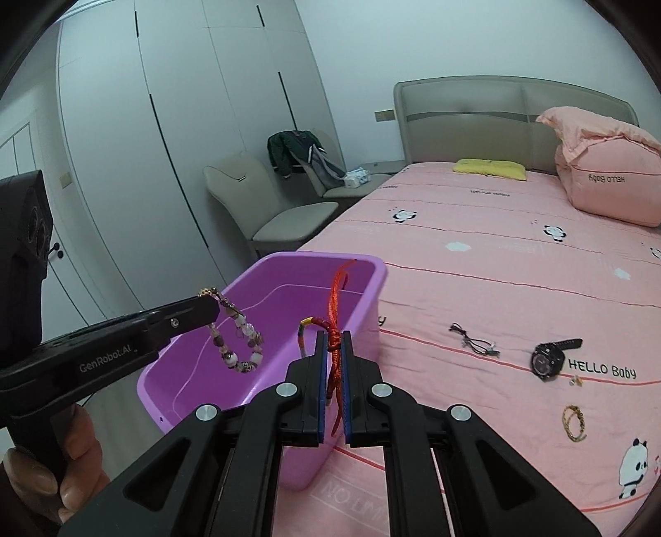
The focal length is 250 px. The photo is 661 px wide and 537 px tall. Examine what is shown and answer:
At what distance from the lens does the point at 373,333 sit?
15.51 inches

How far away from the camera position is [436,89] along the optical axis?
1257mm

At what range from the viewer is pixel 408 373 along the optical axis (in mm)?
404

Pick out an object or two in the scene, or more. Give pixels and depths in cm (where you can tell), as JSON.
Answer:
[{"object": "woven string bracelet", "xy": [336, 314]}, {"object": "black watch", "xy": [549, 359]}, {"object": "purple bin", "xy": [264, 289], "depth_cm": 47.7}, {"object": "yellow braided bracelet", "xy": [574, 421]}]

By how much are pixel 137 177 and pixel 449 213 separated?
145.8 centimetres

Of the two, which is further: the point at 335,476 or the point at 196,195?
the point at 196,195

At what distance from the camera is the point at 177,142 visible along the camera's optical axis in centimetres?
103.2

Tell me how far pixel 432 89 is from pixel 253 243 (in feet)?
5.158

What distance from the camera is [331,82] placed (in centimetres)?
174.4

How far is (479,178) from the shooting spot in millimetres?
1169

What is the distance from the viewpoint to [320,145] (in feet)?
4.988

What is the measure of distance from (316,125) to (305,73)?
1.680 ft

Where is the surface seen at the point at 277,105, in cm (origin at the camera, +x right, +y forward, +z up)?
(-40.0, 149.8, 128.6)

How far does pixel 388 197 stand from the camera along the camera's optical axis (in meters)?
1.143

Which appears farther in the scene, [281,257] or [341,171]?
[341,171]

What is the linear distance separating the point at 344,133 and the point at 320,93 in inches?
17.62

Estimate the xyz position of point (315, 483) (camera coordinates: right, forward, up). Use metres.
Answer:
(-0.024, 0.278, -0.286)

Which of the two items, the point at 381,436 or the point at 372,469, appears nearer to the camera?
the point at 381,436
